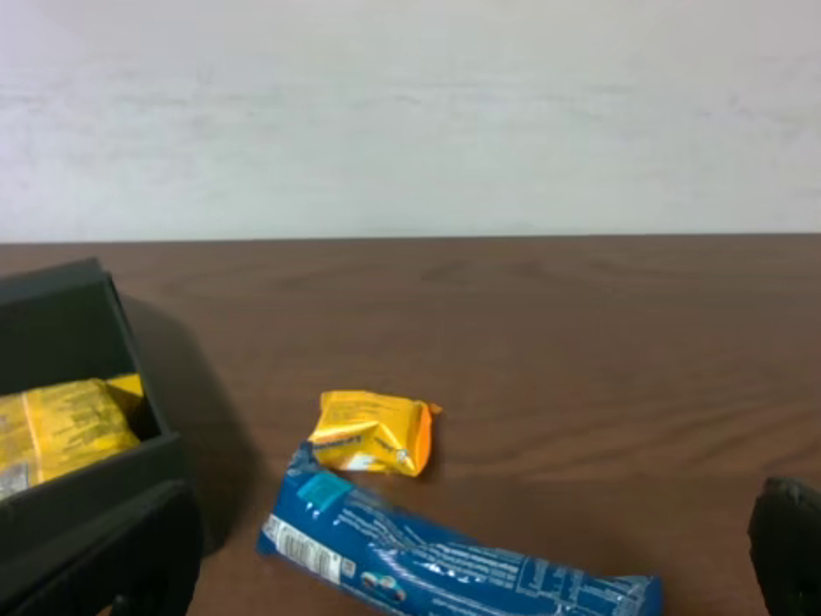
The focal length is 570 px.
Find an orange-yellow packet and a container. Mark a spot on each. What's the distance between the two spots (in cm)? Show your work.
Orange-yellow packet: at (371, 436), depth ≈ 30.8 cm
Container: at (21, 316), depth ≈ 32.6 cm
Gap in the image plane ≈ 21.6 cm
Depth gap = 32.6 − 30.8 = 1.8 cm
Total distance = √(gap in the image plane² + depth gap²) = √(21.6² + 1.8²) = 21.7 cm
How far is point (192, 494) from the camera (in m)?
0.09
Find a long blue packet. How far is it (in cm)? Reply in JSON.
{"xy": [441, 565], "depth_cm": 22.8}
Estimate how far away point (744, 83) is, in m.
0.55
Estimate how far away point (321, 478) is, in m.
0.26
